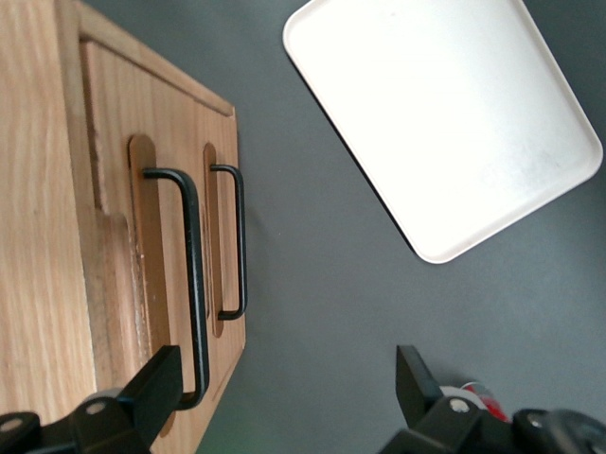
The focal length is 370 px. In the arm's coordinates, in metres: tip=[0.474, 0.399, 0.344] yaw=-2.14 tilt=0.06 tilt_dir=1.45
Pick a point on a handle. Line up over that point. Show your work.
Handle: at (218, 167)
Where the gripper would land: (316, 224)
Error right in the image ≈ -0.096 m
Error up in the image ≈ 0.081 m
Image right, in the arm's axes = (cos(yaw), sin(yaw)) = (cos(-2.14), sin(-2.14)) = (-0.539, -0.842)
Image up, in the arm's axes = (-sin(yaw), cos(yaw)) = (0.842, -0.539)
Move = error right × image right + error up × image up = -0.096 × (-0.539, -0.842) + 0.081 × (0.842, -0.539) = (0.120, 0.037) m
Goal = tip + move = (0.474, 0.399) + (0.120, 0.037) = (0.594, 0.436) m
Distance to move = √(0.120² + 0.037²) = 0.126 m
Lined up already (within 0.02 m)? 0.126 ≥ 0.02, so no
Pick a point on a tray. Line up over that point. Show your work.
Tray: at (449, 99)
Where the gripper would land: (316, 224)
Error right in the image ≈ 0.177 m
Error up in the image ≈ 0.163 m
Image right, in the arm's axes = (cos(yaw), sin(yaw)) = (cos(-2.14), sin(-2.14)) = (-0.539, -0.842)
Image up, in the arm's axes = (-sin(yaw), cos(yaw)) = (0.842, -0.539)
Move = error right × image right + error up × image up = 0.177 × (-0.539, -0.842) + 0.163 × (0.842, -0.539) = (0.042, -0.237) m
Goal = tip + move = (0.474, 0.399) + (0.042, -0.237) = (0.516, 0.162) m
Distance to move = √(0.042² + (-0.237)²) = 0.241 m
Lined up already (within 0.02 m)? 0.241 ≥ 0.02, so no
